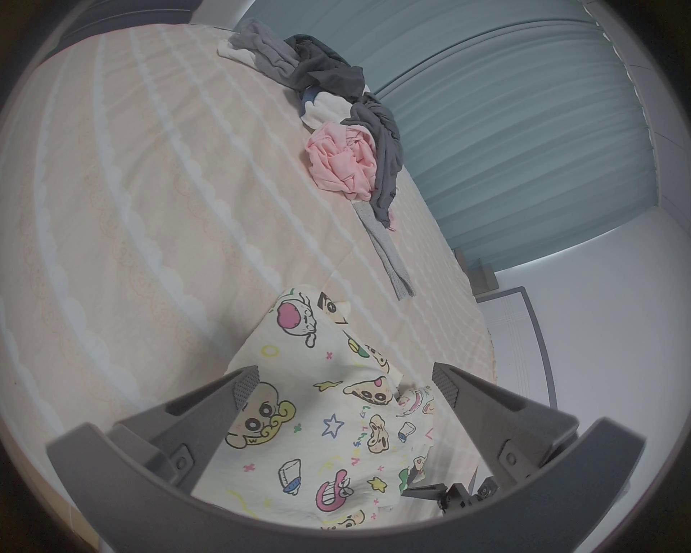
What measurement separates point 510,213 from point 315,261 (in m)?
1.628

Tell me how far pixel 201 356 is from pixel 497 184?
5.455ft

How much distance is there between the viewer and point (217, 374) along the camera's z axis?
119mm

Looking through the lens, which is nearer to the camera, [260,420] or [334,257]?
[260,420]

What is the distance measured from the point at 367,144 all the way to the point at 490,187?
132.4cm

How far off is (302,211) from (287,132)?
171 millimetres

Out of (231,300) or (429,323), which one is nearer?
(231,300)

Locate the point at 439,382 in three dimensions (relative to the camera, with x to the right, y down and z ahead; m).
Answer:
(0.051, 0.057, 0.086)

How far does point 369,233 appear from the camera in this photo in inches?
14.46

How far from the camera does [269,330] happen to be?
13.7 centimetres

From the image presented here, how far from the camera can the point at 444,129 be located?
3.100 feet

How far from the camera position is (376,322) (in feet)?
0.968

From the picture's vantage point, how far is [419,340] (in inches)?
15.43

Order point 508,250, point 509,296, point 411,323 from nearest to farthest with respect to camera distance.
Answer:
point 411,323, point 509,296, point 508,250

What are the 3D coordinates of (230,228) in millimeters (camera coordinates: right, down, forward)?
(-112, -48, 163)

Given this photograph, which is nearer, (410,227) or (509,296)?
(410,227)

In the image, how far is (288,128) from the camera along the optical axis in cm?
27.7

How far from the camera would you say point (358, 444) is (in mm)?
155

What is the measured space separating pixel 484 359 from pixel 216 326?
1.006m

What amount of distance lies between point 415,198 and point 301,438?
98.6cm

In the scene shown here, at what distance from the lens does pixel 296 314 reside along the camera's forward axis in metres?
0.160

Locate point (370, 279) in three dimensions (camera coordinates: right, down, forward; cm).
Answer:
(4.4, 0.5, 31.9)

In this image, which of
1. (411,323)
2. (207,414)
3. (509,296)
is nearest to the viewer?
(207,414)
